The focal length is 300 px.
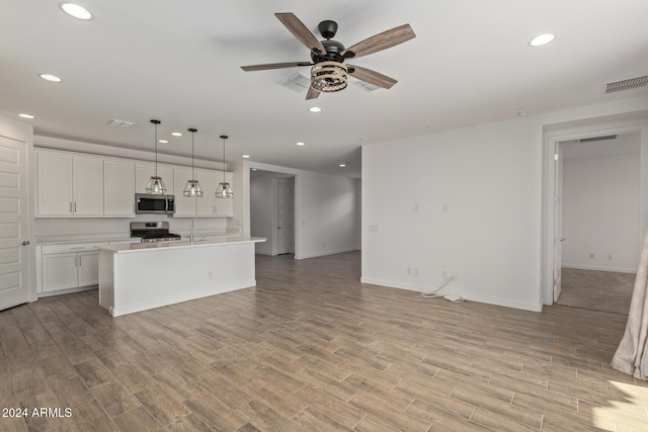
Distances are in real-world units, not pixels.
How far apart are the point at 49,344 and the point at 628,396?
5.28 metres

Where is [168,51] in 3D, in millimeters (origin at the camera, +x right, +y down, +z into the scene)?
(-1287, -1366, 2479)

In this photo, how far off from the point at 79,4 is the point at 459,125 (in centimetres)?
460

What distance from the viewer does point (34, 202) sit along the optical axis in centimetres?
491

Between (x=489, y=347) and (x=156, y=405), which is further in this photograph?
(x=489, y=347)

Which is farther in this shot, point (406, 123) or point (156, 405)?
point (406, 123)

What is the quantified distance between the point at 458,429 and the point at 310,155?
19.1 feet

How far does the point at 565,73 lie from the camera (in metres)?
2.88

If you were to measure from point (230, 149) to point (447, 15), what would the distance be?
16.7ft

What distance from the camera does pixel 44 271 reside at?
16.0 feet

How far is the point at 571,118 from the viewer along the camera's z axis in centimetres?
396

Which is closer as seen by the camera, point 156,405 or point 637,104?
point 156,405

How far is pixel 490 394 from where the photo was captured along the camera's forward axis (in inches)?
90.8

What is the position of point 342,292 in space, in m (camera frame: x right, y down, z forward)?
(0.33, 1.35, 5.25)

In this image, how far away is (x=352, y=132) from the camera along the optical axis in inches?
195

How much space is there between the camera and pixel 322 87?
88.7 inches

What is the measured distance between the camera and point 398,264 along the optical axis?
5555 millimetres

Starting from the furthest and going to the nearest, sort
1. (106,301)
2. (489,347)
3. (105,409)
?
(106,301)
(489,347)
(105,409)

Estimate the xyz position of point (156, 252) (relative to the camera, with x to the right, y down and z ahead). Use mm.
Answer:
(-2488, 541, 4445)

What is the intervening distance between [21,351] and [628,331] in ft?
19.1

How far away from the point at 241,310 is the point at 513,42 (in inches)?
168

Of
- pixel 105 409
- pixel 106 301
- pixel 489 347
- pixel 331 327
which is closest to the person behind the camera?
pixel 105 409

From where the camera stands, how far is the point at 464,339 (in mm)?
3293
